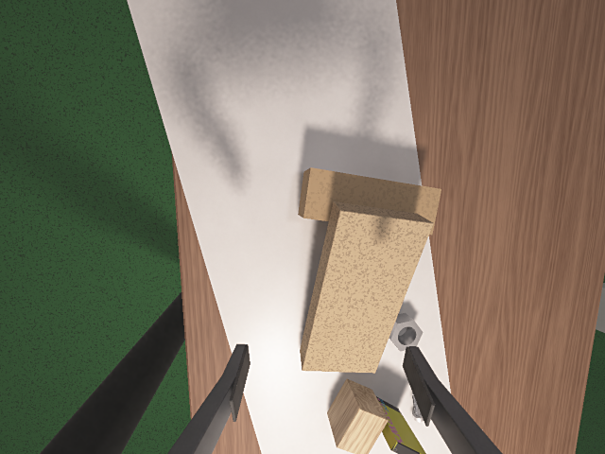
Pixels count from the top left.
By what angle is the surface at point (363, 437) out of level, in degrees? 0
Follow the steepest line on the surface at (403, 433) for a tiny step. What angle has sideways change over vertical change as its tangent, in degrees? 0
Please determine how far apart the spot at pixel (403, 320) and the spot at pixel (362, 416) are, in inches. 4
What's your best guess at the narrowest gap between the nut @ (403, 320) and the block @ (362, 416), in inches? 2
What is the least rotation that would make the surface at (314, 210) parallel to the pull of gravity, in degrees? 90
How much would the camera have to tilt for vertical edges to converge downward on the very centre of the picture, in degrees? 11
